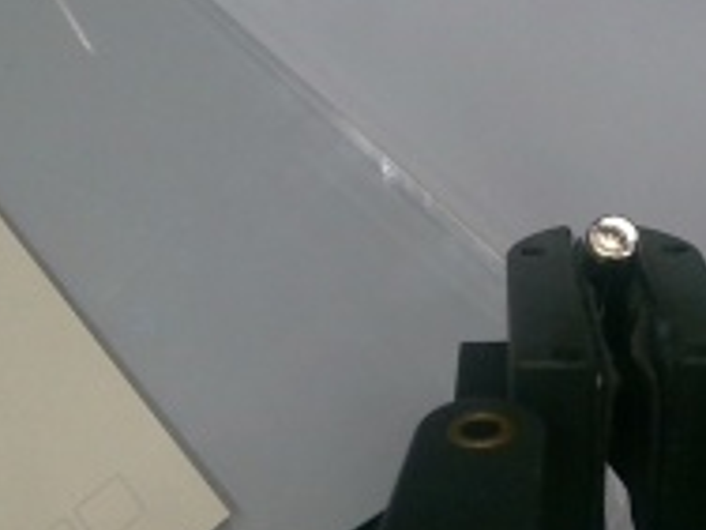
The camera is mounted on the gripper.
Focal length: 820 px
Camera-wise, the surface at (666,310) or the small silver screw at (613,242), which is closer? the surface at (666,310)
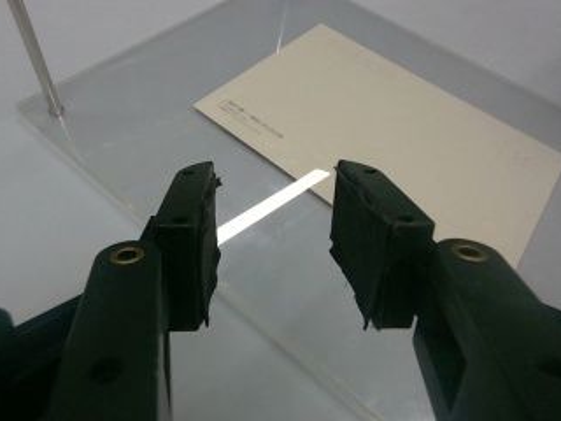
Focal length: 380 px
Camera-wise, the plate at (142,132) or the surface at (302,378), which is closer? the surface at (302,378)
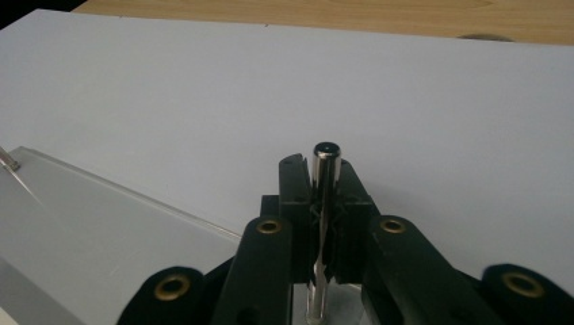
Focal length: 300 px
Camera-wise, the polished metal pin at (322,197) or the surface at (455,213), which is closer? the polished metal pin at (322,197)
